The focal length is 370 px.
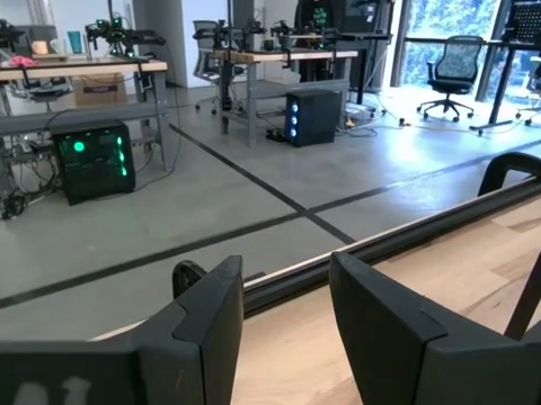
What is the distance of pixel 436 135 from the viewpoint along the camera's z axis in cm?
395.1

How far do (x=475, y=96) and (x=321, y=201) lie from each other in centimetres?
332.5

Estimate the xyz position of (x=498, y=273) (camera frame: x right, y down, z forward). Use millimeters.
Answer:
(250, 79, 412)

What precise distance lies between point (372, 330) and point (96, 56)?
10.198ft

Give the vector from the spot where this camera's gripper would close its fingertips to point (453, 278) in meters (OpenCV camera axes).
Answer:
(0.193, 0.062, 0.292)

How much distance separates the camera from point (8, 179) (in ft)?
7.646

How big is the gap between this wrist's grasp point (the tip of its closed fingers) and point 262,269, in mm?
1708

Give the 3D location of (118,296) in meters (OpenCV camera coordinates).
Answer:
(-0.675, 0.418, 1.579)

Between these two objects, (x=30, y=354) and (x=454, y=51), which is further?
(x=454, y=51)

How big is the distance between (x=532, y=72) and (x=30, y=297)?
4621mm

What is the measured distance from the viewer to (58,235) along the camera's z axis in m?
2.020

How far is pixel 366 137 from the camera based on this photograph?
3841mm

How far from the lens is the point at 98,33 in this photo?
8.849 feet

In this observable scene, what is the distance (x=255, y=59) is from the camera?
10.190 ft

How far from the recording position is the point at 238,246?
77.22 inches

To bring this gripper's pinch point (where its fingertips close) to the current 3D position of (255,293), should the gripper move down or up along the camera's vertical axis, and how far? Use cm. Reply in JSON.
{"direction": "down", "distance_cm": 6.6}

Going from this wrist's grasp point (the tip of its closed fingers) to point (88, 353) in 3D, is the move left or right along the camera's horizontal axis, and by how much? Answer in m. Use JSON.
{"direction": "left", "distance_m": 0.022}

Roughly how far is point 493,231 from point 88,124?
2.397 meters

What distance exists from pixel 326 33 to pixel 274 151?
4.135ft

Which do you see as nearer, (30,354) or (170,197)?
(30,354)

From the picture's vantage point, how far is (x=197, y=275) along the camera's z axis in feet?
1.110

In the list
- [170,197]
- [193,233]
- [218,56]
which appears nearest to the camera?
[193,233]

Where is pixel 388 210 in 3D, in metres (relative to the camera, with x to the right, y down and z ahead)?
(0.755, 0.055, 2.395)

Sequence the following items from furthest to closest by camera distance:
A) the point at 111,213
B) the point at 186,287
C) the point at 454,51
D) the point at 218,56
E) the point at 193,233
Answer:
the point at 454,51 > the point at 218,56 > the point at 111,213 > the point at 193,233 > the point at 186,287

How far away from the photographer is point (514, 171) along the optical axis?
2.229ft

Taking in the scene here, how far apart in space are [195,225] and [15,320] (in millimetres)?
1010

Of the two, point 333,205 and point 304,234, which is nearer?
point 304,234
